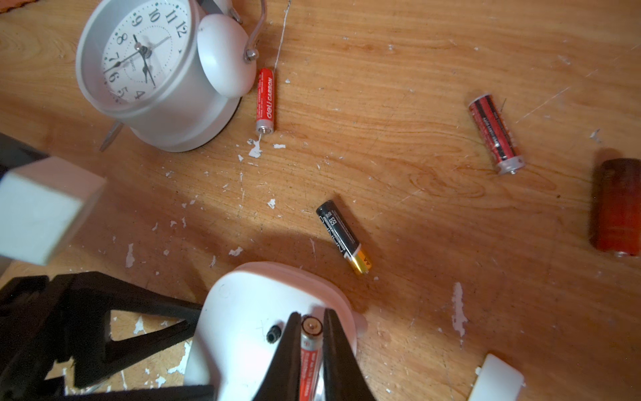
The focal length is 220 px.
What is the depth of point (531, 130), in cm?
14.2
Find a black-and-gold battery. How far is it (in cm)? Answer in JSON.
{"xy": [339, 230], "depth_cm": 14.6}
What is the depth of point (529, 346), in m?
0.13
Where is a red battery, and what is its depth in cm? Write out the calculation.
Position in the image: (495, 132)
Edge pixels: (477, 98), (514, 173)
Size in the image = √((514 − 477)² + (173 − 98)²) = 84 px
True size ≈ 4.8 cm
Distance from the camera = focal length × true size / size in the image = 220 × 4.8 / 84 = 12.6 cm
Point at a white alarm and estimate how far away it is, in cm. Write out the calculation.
Position in the image: (165, 61)
Edge pixels: (76, 75), (255, 75)
Size in the image = 255 − 76 = 179 px
True size ≈ 12.7 cm
Distance from the camera = focal length × true size / size in the image = 220 × 12.7 / 179 = 15.6 cm
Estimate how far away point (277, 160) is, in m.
0.18
